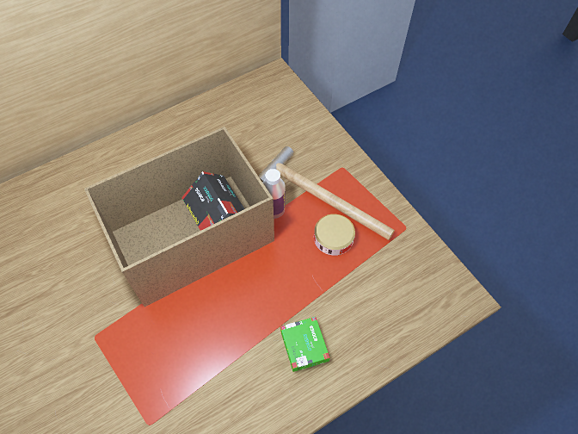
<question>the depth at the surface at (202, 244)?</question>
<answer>It's about 968 mm away.</answer>
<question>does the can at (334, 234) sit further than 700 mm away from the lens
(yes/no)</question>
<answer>Yes.</answer>
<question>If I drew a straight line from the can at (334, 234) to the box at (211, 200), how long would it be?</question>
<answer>Straight line: 263 mm.</answer>
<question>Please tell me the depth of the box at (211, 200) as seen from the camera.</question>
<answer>I'd say 1061 mm.</answer>
